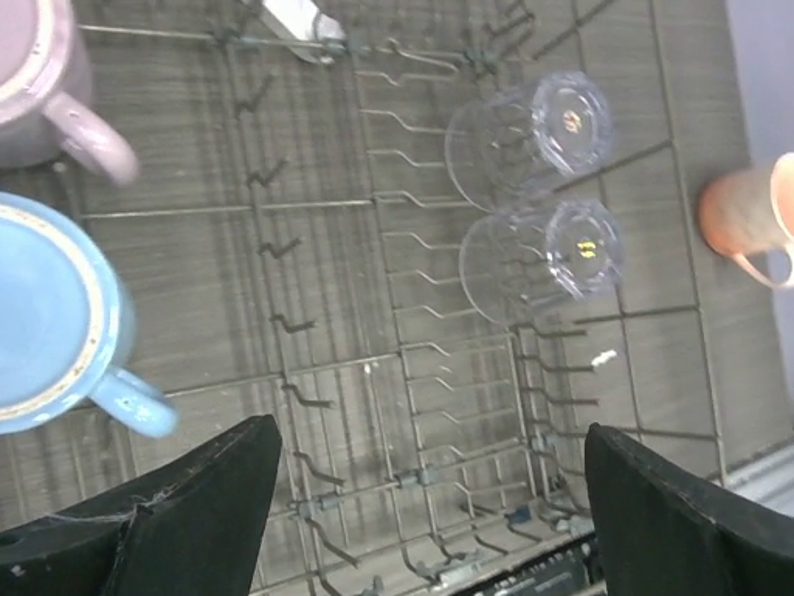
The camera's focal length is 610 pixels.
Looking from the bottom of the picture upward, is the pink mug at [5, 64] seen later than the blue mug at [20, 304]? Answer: yes
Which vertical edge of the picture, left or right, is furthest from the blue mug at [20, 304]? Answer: right
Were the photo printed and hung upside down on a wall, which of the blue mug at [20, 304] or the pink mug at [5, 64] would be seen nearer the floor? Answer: the pink mug
